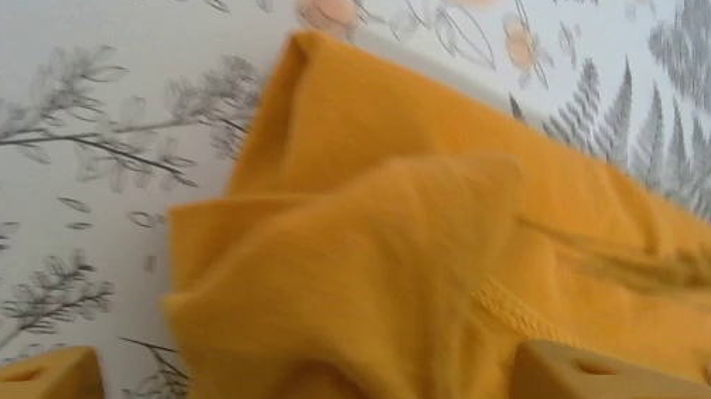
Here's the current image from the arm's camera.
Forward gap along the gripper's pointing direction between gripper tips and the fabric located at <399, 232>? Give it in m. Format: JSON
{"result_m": 0.011}
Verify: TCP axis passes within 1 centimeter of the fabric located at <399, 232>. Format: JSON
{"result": false}
